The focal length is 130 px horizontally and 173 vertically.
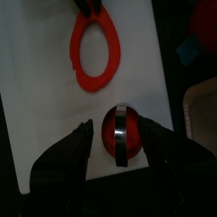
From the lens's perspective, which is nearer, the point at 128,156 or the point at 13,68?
the point at 128,156

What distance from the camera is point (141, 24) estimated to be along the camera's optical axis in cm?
19.6

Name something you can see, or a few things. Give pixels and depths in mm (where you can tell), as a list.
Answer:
- ring [81,64]
- round metal cutter [120,136]: 142 mm

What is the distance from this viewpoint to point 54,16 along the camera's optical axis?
0.707 feet

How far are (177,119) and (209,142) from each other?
49 mm

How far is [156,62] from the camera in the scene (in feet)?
0.641

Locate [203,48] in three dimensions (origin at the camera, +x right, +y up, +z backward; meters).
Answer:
(0.125, 0.059, -0.171)

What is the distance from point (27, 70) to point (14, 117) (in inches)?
2.64

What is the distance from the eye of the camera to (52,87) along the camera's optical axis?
221mm

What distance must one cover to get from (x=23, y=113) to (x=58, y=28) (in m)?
0.125

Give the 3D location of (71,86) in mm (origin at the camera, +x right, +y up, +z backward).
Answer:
(-59, 28, -216)

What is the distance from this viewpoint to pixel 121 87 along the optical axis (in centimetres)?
20.4

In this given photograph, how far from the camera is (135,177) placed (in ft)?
0.686

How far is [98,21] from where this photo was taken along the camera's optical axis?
0.199 m

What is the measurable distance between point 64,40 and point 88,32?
0.042 meters

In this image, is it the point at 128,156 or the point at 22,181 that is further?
the point at 22,181

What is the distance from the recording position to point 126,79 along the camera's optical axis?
20.2 centimetres
